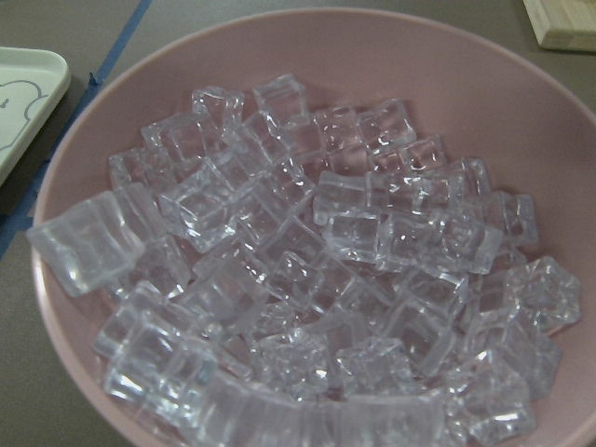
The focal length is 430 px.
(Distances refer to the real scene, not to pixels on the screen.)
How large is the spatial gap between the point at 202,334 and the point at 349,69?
0.148m

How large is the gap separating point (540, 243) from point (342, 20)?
0.139m

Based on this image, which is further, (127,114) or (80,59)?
(80,59)

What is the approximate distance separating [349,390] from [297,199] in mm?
93

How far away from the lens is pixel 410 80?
22.0 cm

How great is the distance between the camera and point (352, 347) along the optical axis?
0.172m

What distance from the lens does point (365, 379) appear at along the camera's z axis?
0.164m

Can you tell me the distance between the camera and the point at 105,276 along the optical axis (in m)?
0.143

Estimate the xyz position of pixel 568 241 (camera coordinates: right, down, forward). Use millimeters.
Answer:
(114, 7, 183)

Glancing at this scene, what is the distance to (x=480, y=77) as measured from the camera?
0.666ft

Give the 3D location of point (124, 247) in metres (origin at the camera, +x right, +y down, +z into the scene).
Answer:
(-0.060, 0.007, 0.150)

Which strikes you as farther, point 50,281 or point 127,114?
point 127,114

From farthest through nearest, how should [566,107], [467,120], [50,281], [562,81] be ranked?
[562,81] → [467,120] → [566,107] → [50,281]

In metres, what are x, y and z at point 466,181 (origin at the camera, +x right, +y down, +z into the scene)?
(0.080, -0.021, 0.207)

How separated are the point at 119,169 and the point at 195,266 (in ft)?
0.168

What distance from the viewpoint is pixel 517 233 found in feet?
0.634

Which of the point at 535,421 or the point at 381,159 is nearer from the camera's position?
the point at 535,421

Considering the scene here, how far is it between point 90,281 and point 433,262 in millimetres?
138

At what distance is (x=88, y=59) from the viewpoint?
345 mm

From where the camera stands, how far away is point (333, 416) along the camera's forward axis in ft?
0.450

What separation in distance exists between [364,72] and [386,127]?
30 millimetres

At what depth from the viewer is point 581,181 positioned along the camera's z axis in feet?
0.598

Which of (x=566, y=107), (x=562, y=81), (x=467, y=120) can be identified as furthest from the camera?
(x=562, y=81)
